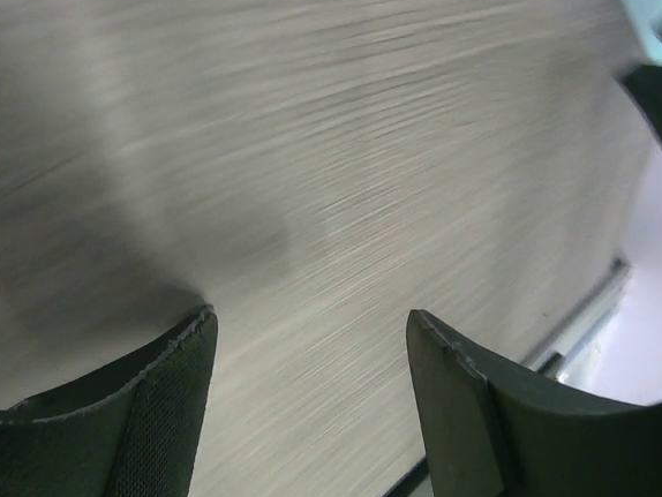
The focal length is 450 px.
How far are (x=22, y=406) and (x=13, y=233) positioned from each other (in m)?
0.048

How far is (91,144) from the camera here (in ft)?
0.350

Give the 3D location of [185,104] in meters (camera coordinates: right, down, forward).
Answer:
(-0.038, -0.038, 0.119)

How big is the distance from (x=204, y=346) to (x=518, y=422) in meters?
0.090

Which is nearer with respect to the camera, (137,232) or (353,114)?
(137,232)

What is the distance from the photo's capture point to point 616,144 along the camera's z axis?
1.223ft

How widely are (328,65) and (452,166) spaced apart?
95mm

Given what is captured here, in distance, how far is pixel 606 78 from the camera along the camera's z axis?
30.6cm

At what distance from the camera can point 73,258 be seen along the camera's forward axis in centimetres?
11.3

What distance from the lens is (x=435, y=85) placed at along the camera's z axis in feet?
0.610

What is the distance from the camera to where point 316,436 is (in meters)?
0.224

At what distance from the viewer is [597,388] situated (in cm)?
72.4

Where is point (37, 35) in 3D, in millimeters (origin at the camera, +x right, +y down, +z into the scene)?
(-60, -44, 92)

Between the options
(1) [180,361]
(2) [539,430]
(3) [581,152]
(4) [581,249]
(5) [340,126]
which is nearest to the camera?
(2) [539,430]

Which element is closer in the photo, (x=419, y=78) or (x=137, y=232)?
(x=137, y=232)

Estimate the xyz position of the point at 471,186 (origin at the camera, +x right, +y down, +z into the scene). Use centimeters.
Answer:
(7.3, -3.2, 23.7)

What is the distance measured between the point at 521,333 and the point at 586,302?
0.175 meters

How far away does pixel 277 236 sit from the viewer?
15.8 cm

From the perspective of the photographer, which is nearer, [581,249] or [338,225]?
[338,225]

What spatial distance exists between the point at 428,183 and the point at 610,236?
0.363 metres

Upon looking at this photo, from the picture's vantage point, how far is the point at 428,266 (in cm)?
23.7

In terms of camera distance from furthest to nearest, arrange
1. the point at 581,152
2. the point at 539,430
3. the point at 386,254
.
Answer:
the point at 581,152
the point at 386,254
the point at 539,430

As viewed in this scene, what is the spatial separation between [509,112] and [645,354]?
0.595m
